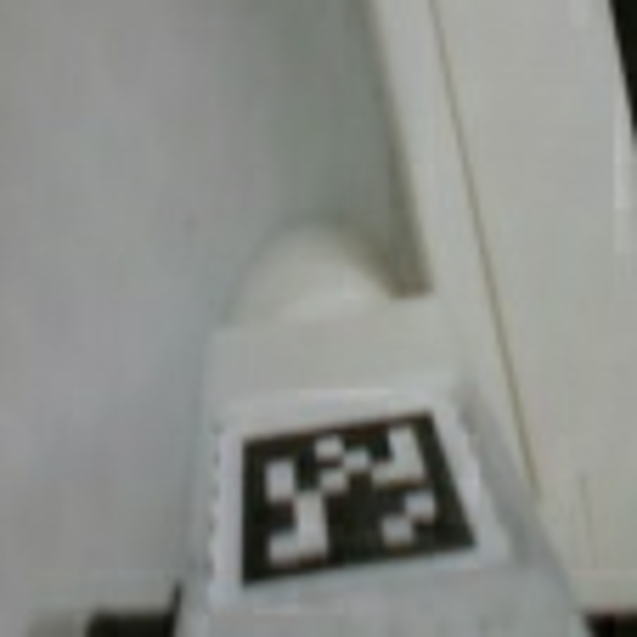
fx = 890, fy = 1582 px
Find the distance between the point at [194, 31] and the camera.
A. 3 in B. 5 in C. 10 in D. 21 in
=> B
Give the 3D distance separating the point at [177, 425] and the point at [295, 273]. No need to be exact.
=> 1 in.
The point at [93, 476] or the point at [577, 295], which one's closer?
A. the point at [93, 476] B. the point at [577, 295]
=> B
